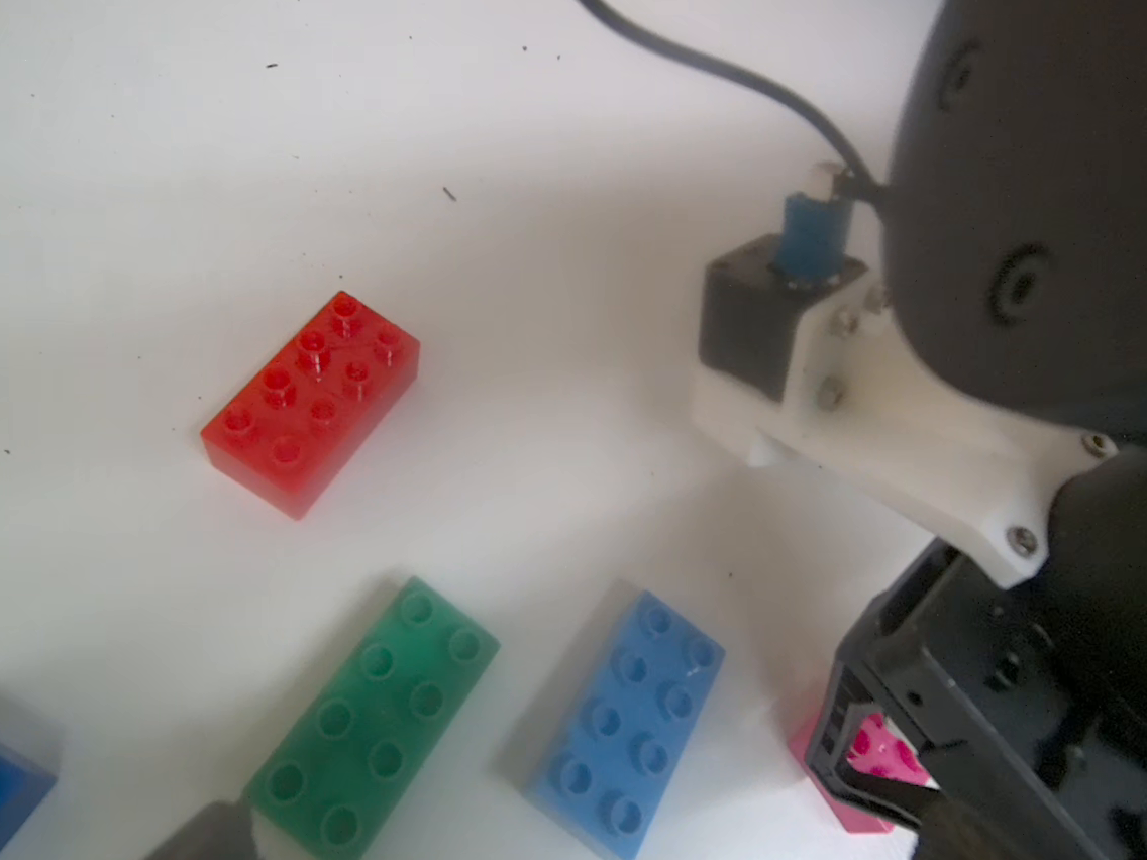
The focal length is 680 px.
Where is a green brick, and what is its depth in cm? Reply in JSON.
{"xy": [331, 783], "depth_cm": 16.2}
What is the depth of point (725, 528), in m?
0.25
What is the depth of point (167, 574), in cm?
19.0
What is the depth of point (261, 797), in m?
0.16
